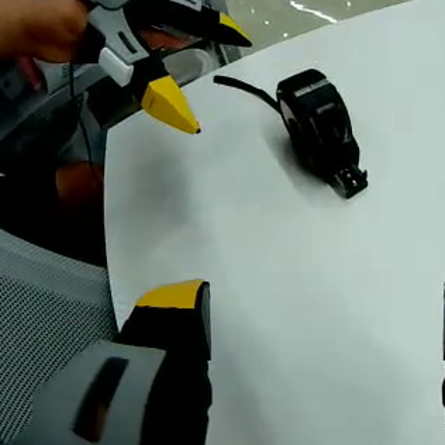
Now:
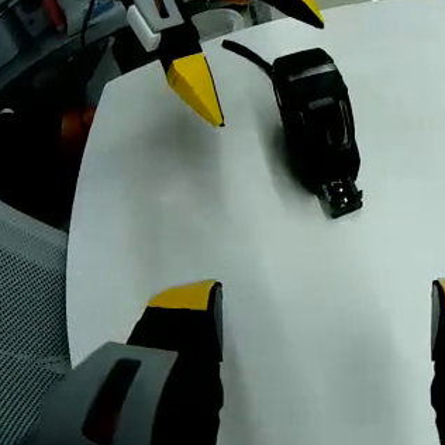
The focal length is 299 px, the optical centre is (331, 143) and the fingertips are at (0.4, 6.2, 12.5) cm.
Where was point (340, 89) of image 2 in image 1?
[336, 96]
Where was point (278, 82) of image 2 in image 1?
[284, 99]
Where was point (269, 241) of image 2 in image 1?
[299, 227]
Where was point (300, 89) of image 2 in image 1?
[307, 101]
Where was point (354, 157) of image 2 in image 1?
[354, 147]
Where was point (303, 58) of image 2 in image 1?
[303, 78]
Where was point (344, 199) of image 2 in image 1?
[352, 182]
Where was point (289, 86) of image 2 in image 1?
[297, 100]
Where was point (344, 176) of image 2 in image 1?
[349, 164]
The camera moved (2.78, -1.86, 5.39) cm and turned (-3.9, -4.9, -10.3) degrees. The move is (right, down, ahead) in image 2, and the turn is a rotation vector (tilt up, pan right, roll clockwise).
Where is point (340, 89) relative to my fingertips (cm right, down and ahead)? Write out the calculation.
Match in image 1: (336, 96)
Lens distortion: small
Corrected for the turn = (336, 96) rotated by (3.9, 4.9, 10.3) degrees = (372, 79)
Parallax in x = 372 - 340 = 32 px
Pixels from centre = 372 - 331 = 41 px
Depth = (focal length * move right - pixels from centre * move ahead) / parallax = (299 * 2.78 - 41 * 5.39) / 32 = (831.22 - 220.99) / 32 = 610.23 / 32 = 19.1 cm
Right of the camera = (x - centre x) * depth / focal length = (340 - 331) * 19.1 / 299 = 0.6 cm
Down from the camera = (y - centre y) * depth / focal length = (89 - 143) * 19.1 / 299 = -3.4 cm
From the fingertips = (right, down, depth) - fingertips = (0.6, -3.4, 19.1) - (0.4, 6.2, 12.5) = (0.2, -9.6, 6.6) cm
Between the fingers? no
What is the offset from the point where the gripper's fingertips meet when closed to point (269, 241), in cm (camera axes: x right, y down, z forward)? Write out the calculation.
Match in image 1: (299, 227)
Lens distortion: small
Corrected for the turn = (299, 227) rotated by (3.9, 4.9, 10.3) degrees = (313, 200)
Parallax in x = 313 - 269 = 44 px
Pixels from centre = 313 - 331 = -18 px
Depth = (focal length * move right - pixels from centre * move ahead) / parallax = (299 * 2.78 - (-18) * 5.39) / 44 = (831.22 - (-97.02)) / 44 = 928.24 / 44 = 21.1 cm
Right of the camera ≈ -4.6 cm
Down from the camera ≈ 7.3 cm
From the fingertips = (right, down, depth) - fingertips = (-4.6, 7.3, 21.1) - (0.4, 6.2, 12.5) = (-5.0, 1.1, 8.6) cm
Between the fingers? no
